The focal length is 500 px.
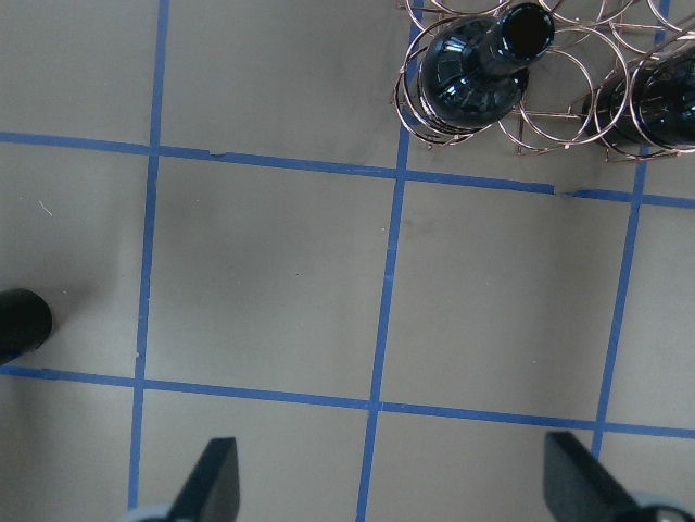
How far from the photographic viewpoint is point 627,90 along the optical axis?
383mm

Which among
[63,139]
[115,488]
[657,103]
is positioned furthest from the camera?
[115,488]

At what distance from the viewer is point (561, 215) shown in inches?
19.79

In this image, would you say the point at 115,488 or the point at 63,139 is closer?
the point at 63,139

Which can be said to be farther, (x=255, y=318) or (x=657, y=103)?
(x=255, y=318)

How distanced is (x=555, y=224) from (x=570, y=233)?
1.8 cm

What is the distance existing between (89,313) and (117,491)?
7.64 inches

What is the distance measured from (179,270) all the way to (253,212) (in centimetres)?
9.6

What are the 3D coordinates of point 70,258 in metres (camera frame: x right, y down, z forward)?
(-0.287, 0.001, 0.506)

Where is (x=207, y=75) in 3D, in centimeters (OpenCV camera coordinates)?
(-14.2, -17.6, 48.6)

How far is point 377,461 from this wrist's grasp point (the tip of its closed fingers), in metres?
0.403

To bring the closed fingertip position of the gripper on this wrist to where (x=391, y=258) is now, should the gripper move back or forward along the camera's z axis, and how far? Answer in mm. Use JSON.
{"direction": "forward", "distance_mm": 347}

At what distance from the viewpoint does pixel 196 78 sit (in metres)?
0.487

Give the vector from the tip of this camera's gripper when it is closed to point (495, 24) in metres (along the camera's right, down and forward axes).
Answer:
(0.059, -0.175, 0.088)

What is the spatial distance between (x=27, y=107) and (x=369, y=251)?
0.365 meters

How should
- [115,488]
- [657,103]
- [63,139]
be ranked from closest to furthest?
[657,103], [63,139], [115,488]

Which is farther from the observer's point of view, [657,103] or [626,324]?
[626,324]

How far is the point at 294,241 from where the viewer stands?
50.5 centimetres

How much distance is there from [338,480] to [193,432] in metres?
0.161

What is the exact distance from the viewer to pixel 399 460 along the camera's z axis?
53.1cm

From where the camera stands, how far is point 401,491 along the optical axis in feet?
1.755

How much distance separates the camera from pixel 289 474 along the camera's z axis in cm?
53.3

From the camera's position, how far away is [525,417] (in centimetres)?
52.6

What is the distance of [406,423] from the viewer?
526 mm

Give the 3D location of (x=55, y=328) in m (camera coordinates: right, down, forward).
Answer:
(-0.307, 0.073, 0.515)

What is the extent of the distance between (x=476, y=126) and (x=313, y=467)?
385mm

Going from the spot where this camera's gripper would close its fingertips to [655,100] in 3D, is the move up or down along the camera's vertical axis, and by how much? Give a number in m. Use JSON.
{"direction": "up", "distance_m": 0.174}
